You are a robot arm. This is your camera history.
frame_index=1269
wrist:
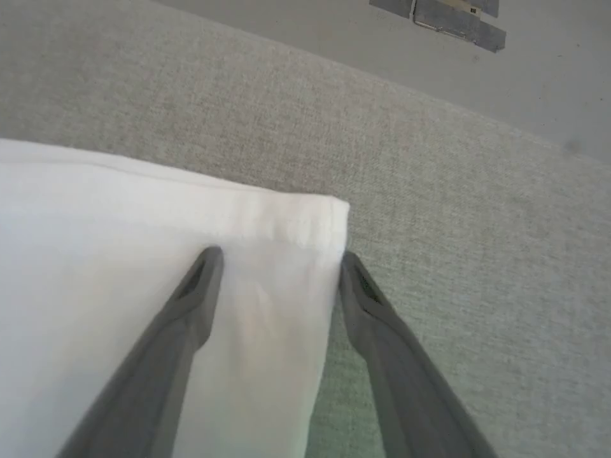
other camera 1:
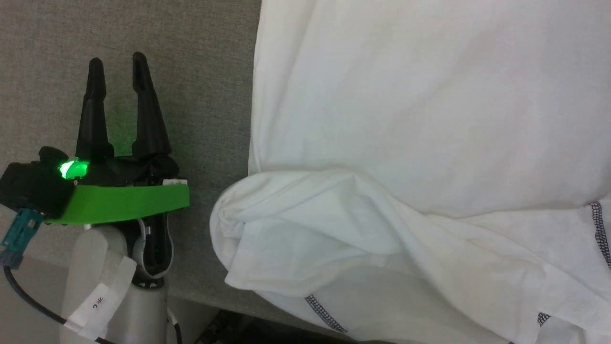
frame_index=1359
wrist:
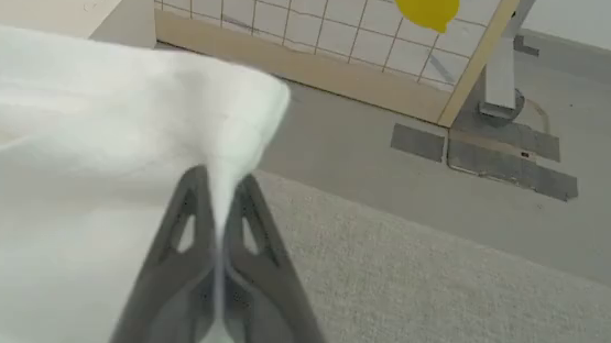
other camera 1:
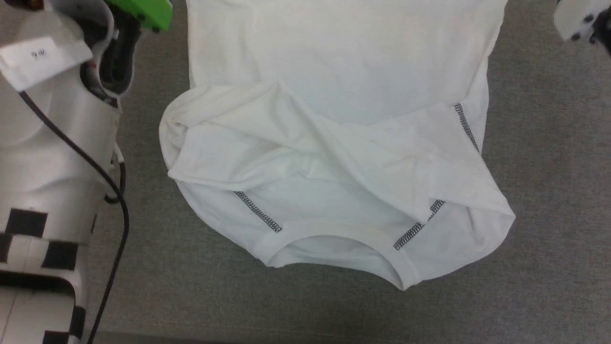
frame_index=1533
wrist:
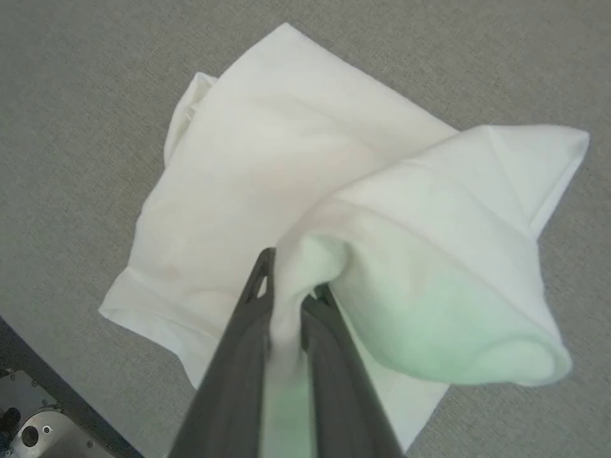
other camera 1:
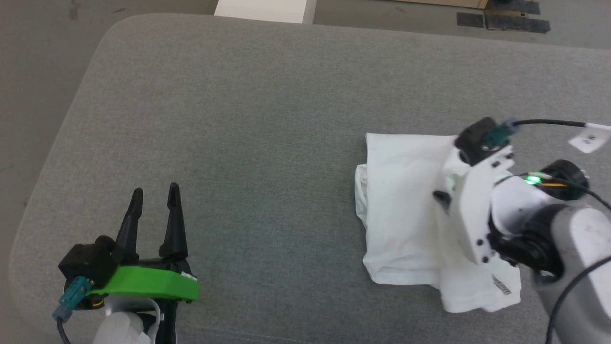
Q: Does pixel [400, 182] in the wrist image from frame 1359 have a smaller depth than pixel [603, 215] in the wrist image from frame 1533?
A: No
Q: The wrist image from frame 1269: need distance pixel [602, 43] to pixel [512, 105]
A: 258 millimeters
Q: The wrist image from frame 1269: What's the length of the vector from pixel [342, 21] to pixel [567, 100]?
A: 414 millimeters
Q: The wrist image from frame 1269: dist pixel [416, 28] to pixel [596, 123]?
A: 358 millimeters
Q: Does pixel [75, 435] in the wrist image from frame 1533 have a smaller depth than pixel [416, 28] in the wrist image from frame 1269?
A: Yes
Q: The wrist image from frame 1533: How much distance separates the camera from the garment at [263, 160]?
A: 176 millimeters
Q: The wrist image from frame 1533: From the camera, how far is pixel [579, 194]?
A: 204 millimeters
